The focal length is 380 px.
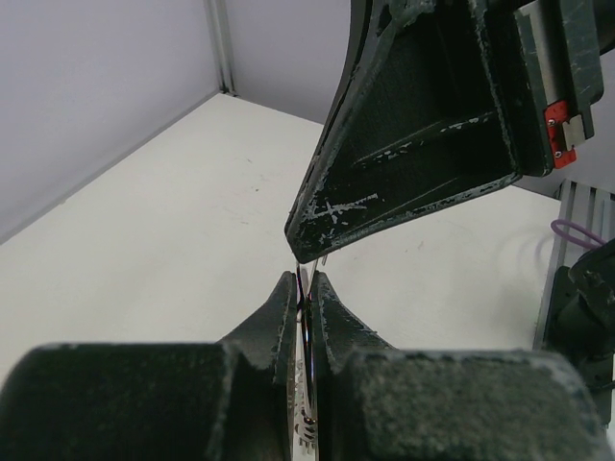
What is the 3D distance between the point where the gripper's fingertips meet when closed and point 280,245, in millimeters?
399

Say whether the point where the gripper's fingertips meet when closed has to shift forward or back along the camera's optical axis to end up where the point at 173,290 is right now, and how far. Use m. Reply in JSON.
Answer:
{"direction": "forward", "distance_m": 0.347}

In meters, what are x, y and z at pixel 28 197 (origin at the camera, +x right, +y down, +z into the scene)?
(-0.440, -0.058, 0.587)

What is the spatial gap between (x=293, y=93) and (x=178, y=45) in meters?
0.25

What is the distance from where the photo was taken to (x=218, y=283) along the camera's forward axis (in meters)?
0.50

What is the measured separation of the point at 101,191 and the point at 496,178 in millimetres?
641

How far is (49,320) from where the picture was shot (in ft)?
1.53

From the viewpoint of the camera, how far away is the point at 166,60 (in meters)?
0.72

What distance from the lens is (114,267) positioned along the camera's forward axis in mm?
519

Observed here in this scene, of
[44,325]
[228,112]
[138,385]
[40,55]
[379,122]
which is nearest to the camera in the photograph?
[138,385]

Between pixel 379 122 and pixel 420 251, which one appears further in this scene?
pixel 420 251

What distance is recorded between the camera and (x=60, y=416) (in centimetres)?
3.1

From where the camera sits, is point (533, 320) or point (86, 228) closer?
point (533, 320)

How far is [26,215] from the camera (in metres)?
0.59

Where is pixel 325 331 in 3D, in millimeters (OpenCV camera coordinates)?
(4, 23, 88)

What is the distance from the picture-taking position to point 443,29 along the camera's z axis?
0.12 meters

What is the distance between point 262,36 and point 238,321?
0.59 meters

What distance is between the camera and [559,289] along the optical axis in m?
0.48

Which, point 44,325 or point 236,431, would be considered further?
point 44,325

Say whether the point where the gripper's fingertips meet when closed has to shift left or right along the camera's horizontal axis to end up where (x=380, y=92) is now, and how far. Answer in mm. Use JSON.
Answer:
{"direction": "right", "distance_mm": 24}

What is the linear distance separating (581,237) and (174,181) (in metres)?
0.65

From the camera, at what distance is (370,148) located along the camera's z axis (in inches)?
5.09

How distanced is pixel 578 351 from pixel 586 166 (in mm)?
349

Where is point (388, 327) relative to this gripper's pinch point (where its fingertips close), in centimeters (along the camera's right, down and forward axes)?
(9.9, 9.7, 31.1)

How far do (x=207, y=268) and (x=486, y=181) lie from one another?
44.3cm

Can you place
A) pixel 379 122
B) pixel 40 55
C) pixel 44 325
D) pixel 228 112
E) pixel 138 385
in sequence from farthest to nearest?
pixel 228 112, pixel 40 55, pixel 44 325, pixel 379 122, pixel 138 385

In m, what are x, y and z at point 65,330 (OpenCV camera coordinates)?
(-0.297, 0.119, 0.458)
